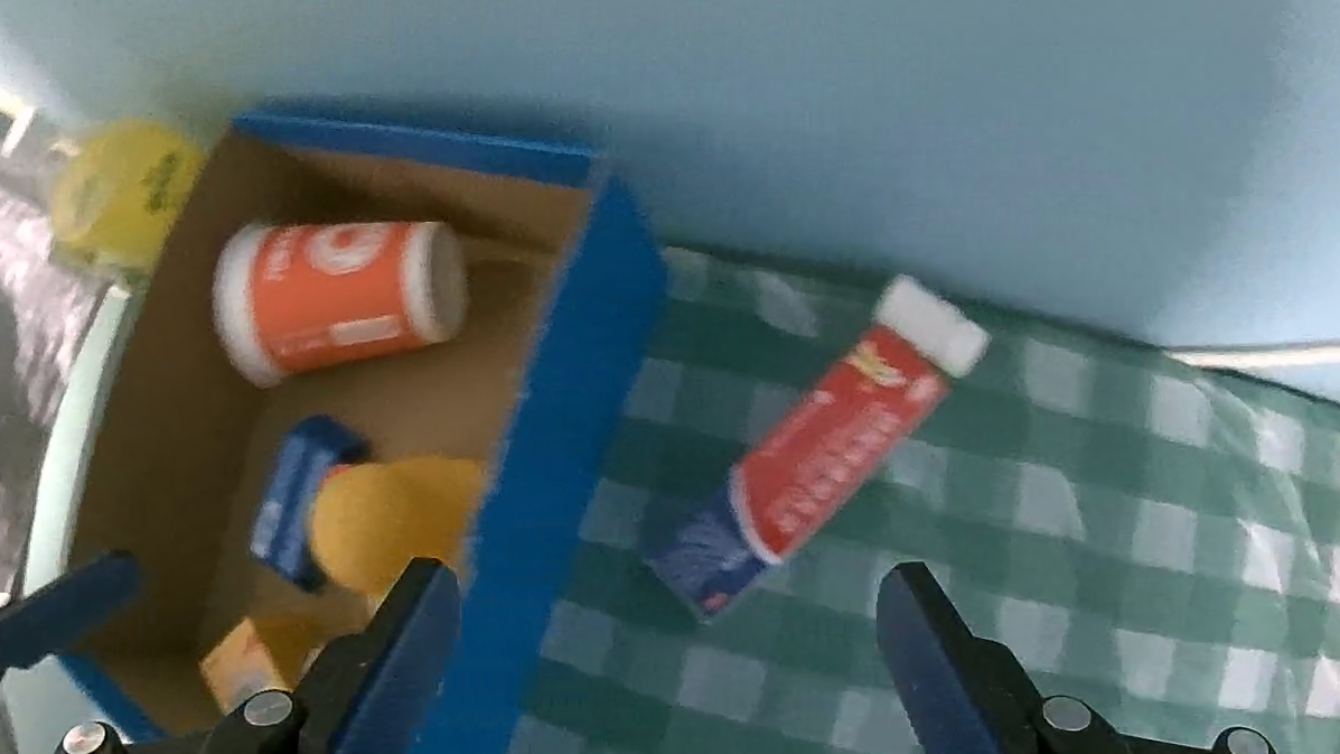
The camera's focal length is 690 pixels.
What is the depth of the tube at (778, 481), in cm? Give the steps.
Physical size ≈ 16.6 cm
Edge pixels: (670, 589), (954, 308)
Size in the image = sqrt((954 - 670)^2 + (589 - 308)^2) = 400 px
Distance = focal length * physical size / size in the image = 690 * 16.6 / 400 = 28.6 cm
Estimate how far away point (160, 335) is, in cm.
24.2
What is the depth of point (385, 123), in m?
0.25
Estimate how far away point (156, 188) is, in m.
0.23
